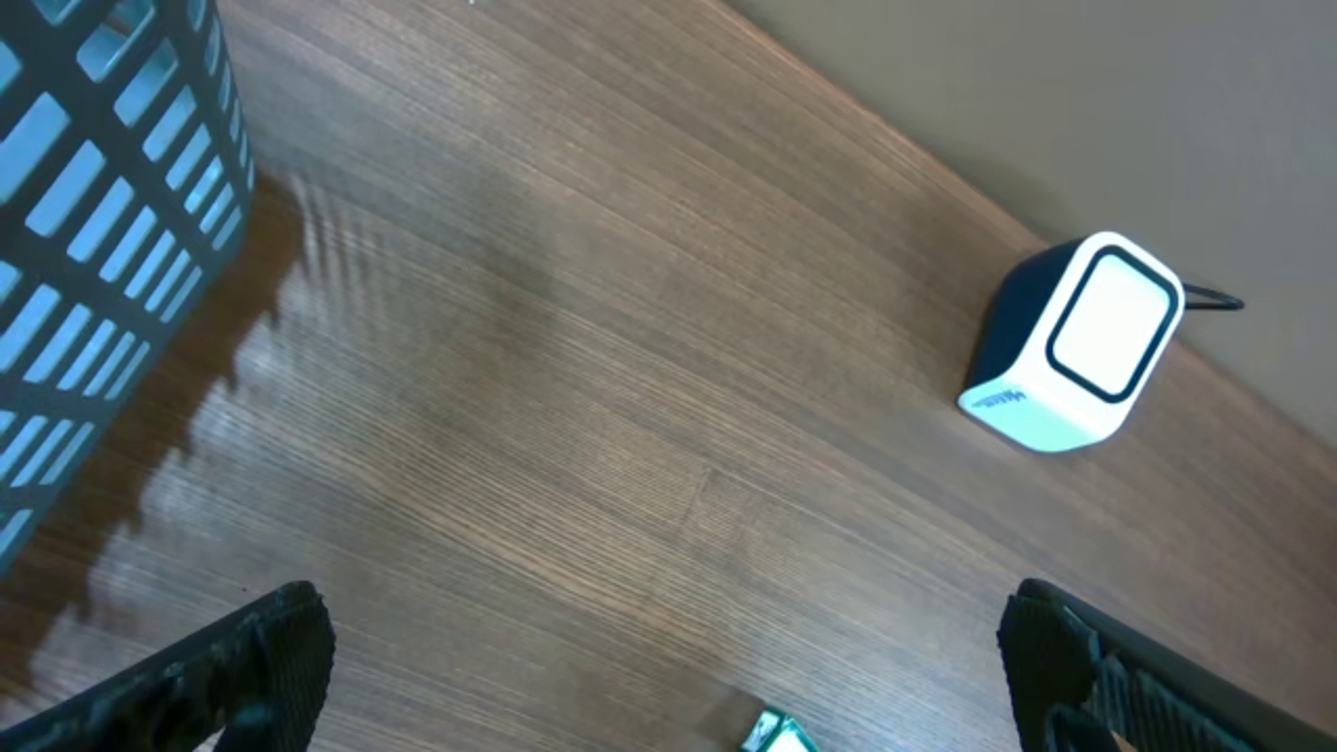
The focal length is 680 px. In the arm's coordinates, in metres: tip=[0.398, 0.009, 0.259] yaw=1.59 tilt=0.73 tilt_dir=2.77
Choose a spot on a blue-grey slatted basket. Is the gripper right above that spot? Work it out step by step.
Blue-grey slatted basket: at (128, 166)
Spot straight below the gripper: (499, 545)
Error right in the image ≈ -0.127 m
Error up in the image ≈ 0.115 m
Image right, in the arm's axes = (cos(yaw), sin(yaw)) = (cos(1.59), sin(1.59)) = (-0.019, 1.000)
Image up, in the arm's axes = (-sin(yaw), cos(yaw)) = (-1.000, -0.019)
Move = error right × image right + error up × image up = -0.127 × (-0.019, 1.000) + 0.115 × (-1.000, -0.019) = (-0.113, -0.129) m
Target = tip + move = (0.398, 0.009) + (-0.113, -0.129) = (0.285, -0.120) m
Distance to move = √((-0.113)² + (-0.129)²) = 0.171 m
Lined up (within 0.02 m)? 0.171 ≥ 0.02, so no
